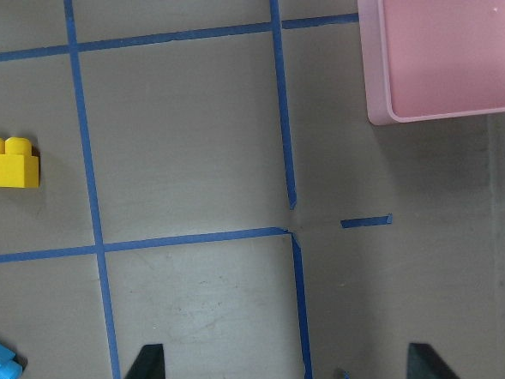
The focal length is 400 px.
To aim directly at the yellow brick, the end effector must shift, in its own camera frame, up.
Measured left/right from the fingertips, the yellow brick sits 29.7 cm to the left.
